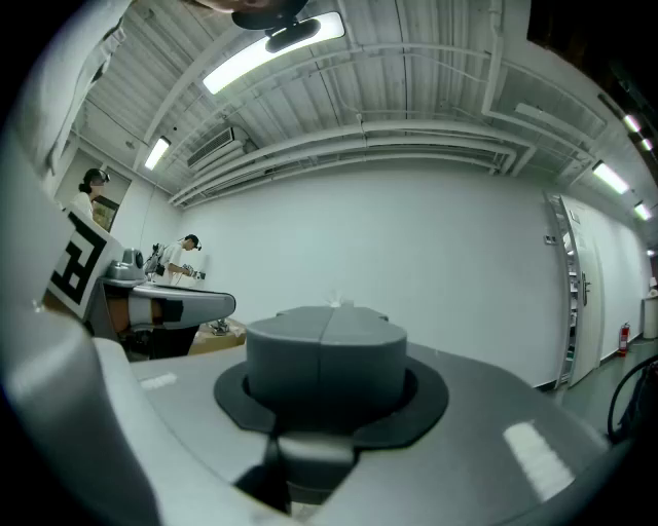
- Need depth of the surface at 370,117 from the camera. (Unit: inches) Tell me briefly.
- From the viewpoint of this photo, the surface at 370,117 is 47.7 inches away.
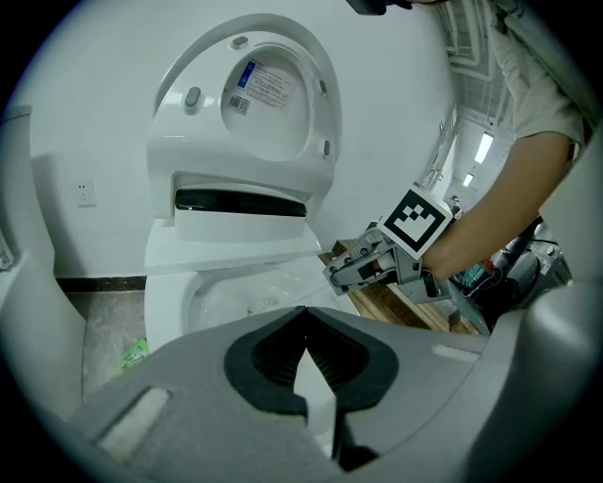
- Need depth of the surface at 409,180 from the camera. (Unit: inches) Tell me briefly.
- From the viewpoint of this photo, the surface at 409,180 is 46.9 inches away.
